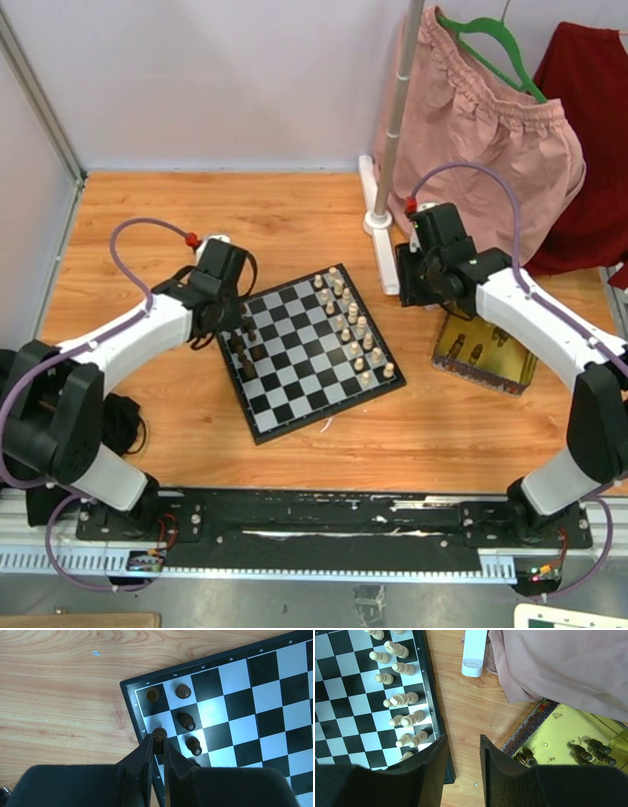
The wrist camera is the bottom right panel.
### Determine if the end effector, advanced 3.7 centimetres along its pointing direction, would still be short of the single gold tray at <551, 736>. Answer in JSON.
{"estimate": true}

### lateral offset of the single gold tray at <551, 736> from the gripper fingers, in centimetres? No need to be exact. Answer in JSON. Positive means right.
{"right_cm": 13}

